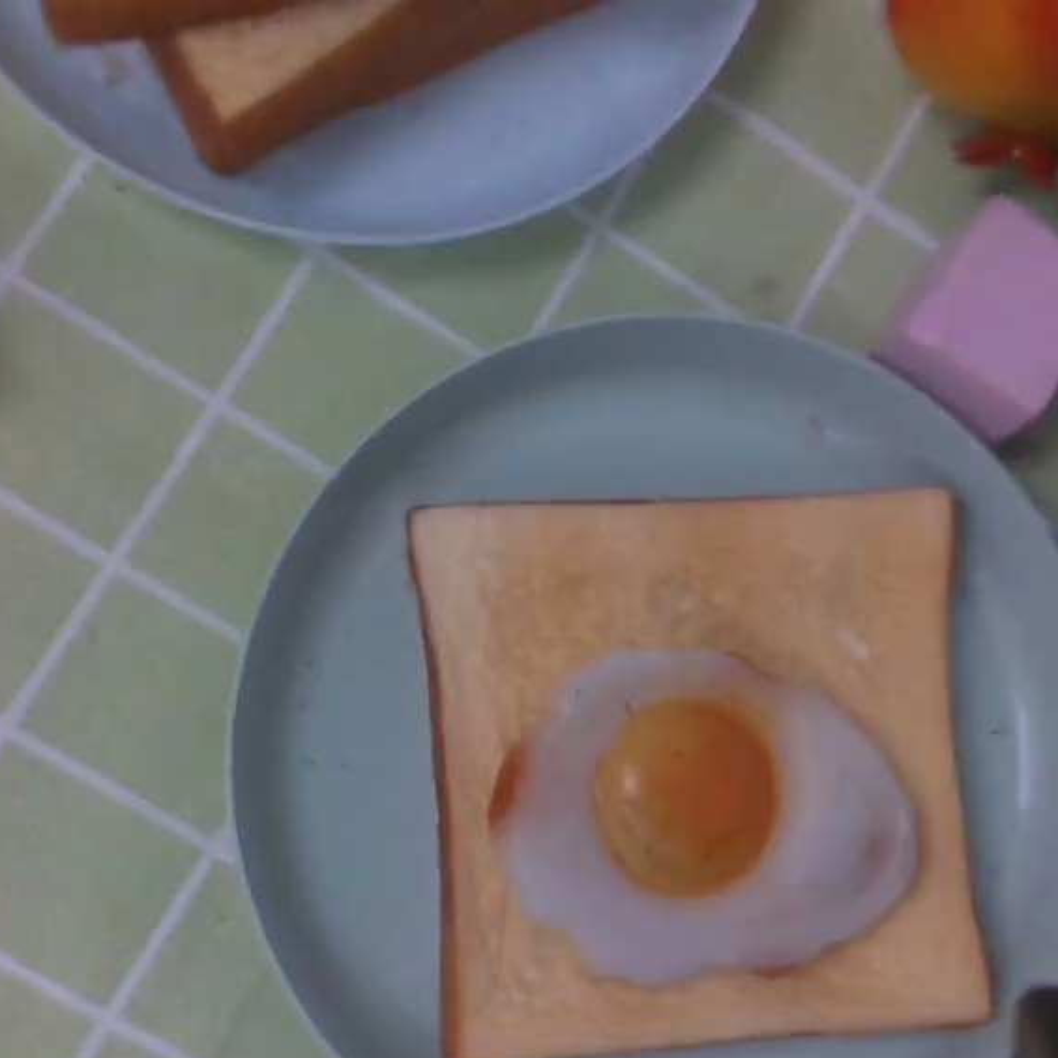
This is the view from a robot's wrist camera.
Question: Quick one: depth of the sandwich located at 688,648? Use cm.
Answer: about 34.3 centimeters

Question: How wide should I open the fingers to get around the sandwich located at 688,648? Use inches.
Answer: about 4.2 inches

